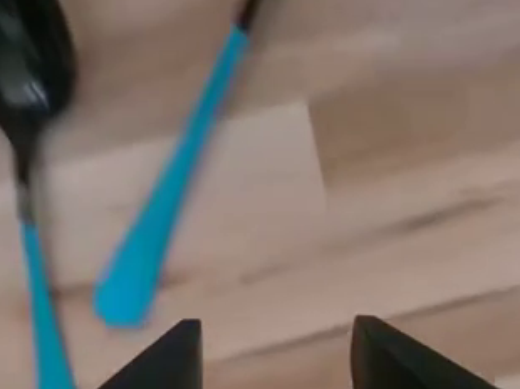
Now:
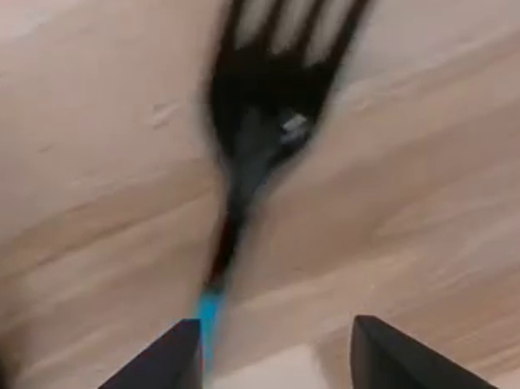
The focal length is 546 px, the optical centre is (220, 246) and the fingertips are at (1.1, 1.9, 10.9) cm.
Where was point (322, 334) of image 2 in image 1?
[318, 93]
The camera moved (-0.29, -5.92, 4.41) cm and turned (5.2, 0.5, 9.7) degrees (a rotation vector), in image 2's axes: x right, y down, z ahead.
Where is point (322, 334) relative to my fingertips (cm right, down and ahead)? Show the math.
Same point in image 1: (318, 93)
Lens distortion: small
Without the rotation = (318, 93) rotated by (-5.2, -0.5, -9.7) degrees = (289, 132)
Parallax in y = 132 - 334 = -202 px
Pixels from centre = 132 - 246 = -114 px
Depth = (focal length * move down - pixels from centre * move ahead) / parallax = (546 * (-5.92) - (-114) * 4.41) / (-202) = (-3232.32 - (-502.74)) / (-202) = -2729.58 / (-202) = 13.5 cm
Right of the camera = (x - centre x) * depth / focal length = (322 - 220) * 13.5 / 546 = 2.5 cm
Down from the camera = (y - centre y) * depth / focal length = (334 - 246) * 13.5 / 546 = 2.2 cm
From the fingertips = (right, down, depth) - fingertips = (2.5, 2.2, 13.5) - (1.1, 1.9, 10.9) = (1.4, 0.3, 2.6) cm
Would closing now pinch that exact spot? no
